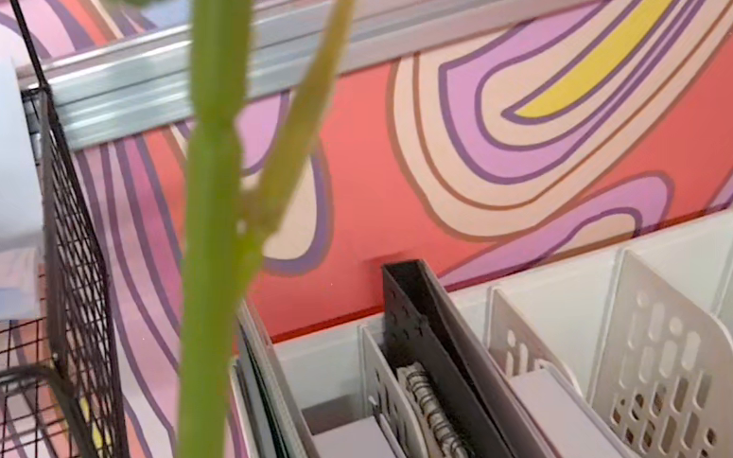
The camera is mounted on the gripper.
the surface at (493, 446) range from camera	10.9 in
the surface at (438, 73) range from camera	14.0 in
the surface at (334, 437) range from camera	13.8 in
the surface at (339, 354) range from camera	15.2 in
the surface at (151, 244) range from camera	13.1 in
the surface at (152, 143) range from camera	12.2 in
